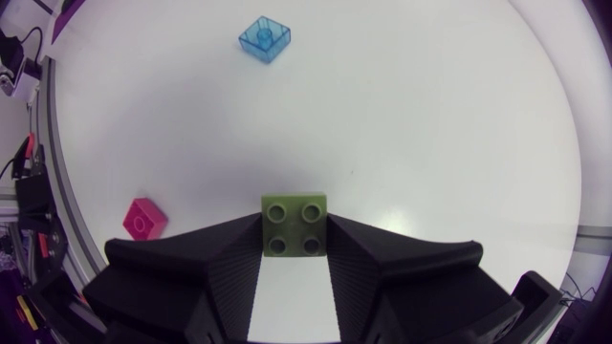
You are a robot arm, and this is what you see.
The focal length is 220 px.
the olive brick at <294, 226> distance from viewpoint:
0.098m
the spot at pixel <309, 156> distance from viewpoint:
0.168m
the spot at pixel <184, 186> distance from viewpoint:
0.166m
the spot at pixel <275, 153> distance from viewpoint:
0.168m
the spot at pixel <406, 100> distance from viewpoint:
0.172m
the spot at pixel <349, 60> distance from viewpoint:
0.177m
